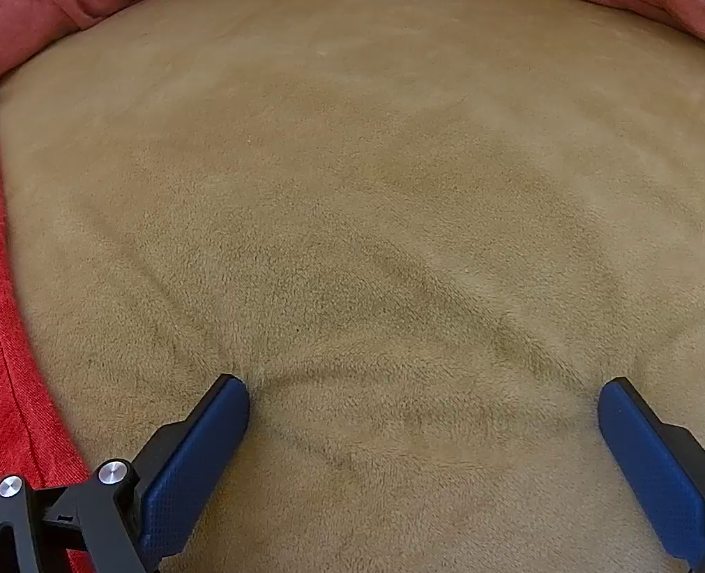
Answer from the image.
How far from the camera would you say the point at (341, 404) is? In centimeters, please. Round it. about 9 centimeters
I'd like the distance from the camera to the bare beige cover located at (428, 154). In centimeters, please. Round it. about 12 centimeters
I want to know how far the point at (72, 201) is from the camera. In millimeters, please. about 128 millimeters
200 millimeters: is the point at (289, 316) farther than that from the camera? no
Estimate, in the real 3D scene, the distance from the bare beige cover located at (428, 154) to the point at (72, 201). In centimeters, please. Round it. about 12 centimeters
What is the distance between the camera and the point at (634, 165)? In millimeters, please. about 113 millimeters
